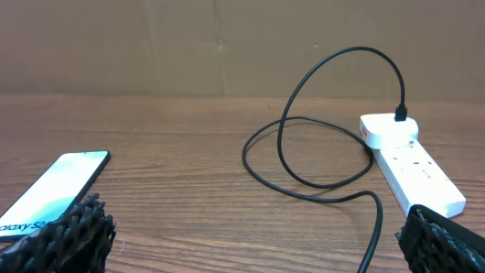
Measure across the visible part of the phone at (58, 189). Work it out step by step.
Actual span ≈ 15.2 cm
Opposite edges: (8, 240), (96, 151)
Apparent span = sqrt((96 - 8)^2 + (240 - 151)^2) = 125 px
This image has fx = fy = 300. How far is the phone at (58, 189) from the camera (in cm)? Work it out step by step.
Depth = focal length * actual span / apparent span = 300 * 15.2 / 125 = 36.5 cm
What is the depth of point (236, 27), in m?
0.584
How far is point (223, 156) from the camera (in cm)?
44.6
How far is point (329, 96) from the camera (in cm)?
61.7
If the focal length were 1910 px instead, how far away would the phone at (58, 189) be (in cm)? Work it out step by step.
Depth = focal length * actual span / apparent span = 1910 * 15.2 / 125 = 232.3 cm
